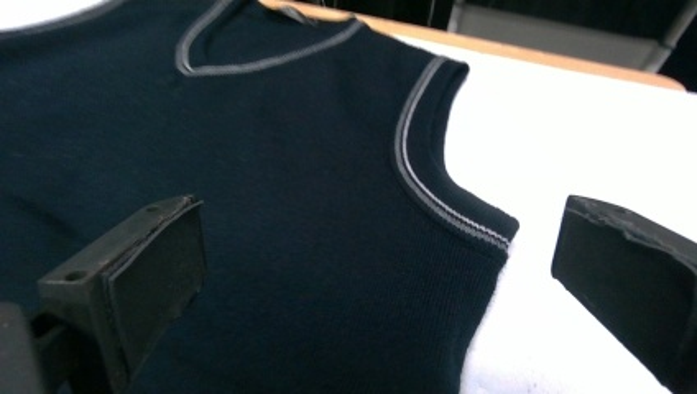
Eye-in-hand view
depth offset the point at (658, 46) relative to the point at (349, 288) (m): 1.10
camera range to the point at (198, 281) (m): 0.09
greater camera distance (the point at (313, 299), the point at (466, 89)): point at (466, 89)
